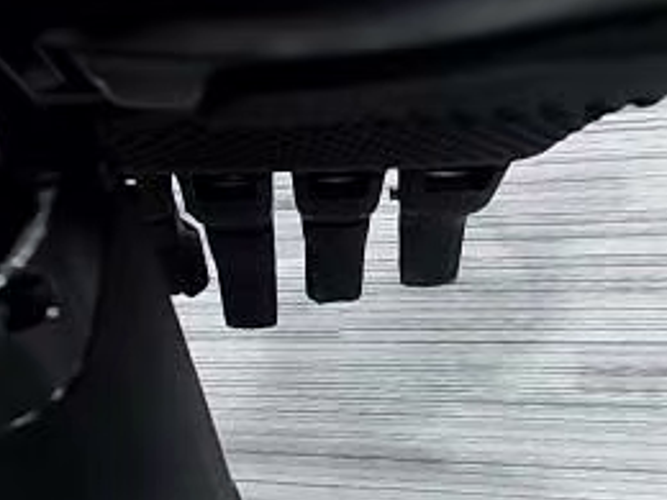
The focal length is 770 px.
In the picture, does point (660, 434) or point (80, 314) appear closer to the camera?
point (80, 314)

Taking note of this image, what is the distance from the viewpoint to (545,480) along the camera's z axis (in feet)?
1.987

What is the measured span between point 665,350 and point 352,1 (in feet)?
2.107

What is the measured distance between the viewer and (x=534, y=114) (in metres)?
0.064

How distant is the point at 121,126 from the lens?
2.40 inches

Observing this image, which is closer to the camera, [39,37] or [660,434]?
[39,37]

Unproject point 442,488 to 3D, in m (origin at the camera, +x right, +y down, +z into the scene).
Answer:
(0.087, 0.191, 0.612)

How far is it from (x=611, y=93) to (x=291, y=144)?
0.025 meters

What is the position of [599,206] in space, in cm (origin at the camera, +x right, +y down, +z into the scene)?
(21.6, -3.3, 67.9)

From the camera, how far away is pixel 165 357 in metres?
0.068

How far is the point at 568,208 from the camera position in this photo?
682mm

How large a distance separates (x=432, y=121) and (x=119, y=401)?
0.034 m

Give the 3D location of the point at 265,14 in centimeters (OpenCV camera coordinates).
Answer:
(-0.4, -1.4, 4.9)

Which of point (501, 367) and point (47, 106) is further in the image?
point (501, 367)

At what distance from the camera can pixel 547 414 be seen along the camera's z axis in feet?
2.046

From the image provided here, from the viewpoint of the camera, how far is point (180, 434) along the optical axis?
0.227 ft

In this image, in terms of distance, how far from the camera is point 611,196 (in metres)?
0.680

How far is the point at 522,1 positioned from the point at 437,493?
1.977 ft

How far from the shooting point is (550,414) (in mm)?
623

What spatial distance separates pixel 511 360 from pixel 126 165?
60.6cm

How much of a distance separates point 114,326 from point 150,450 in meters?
0.012
